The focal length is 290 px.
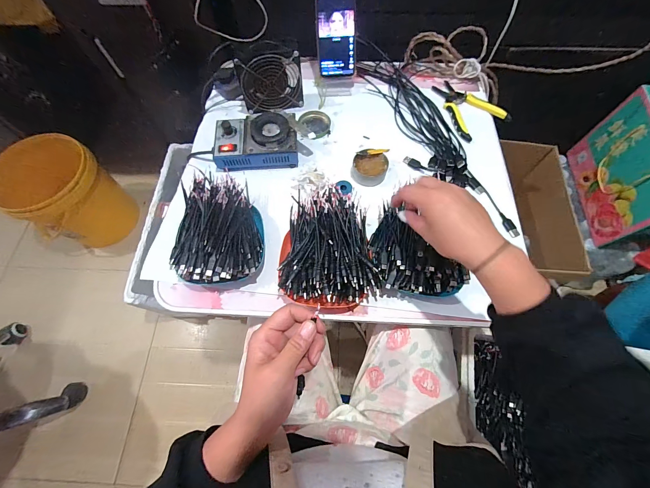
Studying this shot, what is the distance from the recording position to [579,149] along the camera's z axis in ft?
2.742

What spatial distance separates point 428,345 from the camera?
0.440 metres

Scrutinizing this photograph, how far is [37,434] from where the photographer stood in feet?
2.618

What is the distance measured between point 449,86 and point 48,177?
1220mm

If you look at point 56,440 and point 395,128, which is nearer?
point 395,128

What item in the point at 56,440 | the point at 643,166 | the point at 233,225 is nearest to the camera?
the point at 233,225

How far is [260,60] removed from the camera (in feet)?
1.703

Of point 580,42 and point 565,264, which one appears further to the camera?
point 565,264

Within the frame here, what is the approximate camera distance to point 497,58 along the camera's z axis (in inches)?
25.06

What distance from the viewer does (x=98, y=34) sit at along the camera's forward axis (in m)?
0.672

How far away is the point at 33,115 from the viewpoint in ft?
2.722

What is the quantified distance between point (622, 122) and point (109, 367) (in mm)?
1622

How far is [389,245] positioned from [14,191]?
3.845 ft

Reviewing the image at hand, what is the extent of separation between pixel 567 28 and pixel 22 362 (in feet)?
5.445

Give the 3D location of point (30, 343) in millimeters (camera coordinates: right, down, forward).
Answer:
(-930, 314, 905)

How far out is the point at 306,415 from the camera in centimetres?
45.3

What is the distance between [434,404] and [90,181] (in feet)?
3.494

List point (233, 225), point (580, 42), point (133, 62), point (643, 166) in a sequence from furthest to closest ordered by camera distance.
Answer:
point (133, 62) → point (643, 166) → point (580, 42) → point (233, 225)

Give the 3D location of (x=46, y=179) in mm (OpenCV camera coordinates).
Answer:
(-909, -209, 933)

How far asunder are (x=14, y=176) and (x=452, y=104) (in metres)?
1.247

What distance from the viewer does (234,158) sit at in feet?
1.670

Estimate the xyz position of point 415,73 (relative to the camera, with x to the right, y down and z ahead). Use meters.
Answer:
(0.200, -0.378, 0.636)

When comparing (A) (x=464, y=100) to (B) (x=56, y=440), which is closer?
(A) (x=464, y=100)
